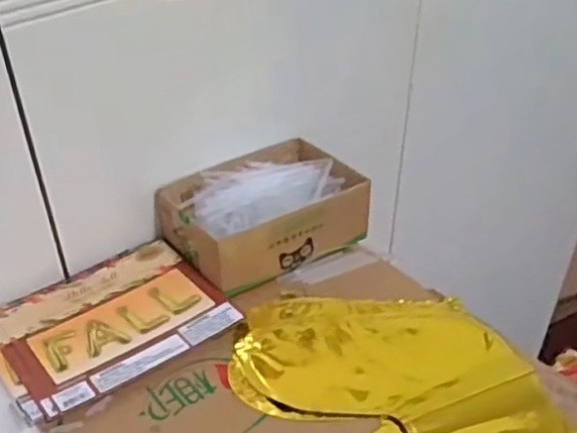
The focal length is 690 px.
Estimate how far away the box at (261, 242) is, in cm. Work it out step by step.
Edges: (174, 249), (365, 177)
Actual size: about 21.3 cm
Size in the image = sqrt((365 - 174)^2 + (249 - 177)^2) = 204 px
Depth = focal length * actual size / size in the image = 690 * 21.3 / 204 = 72.0 cm
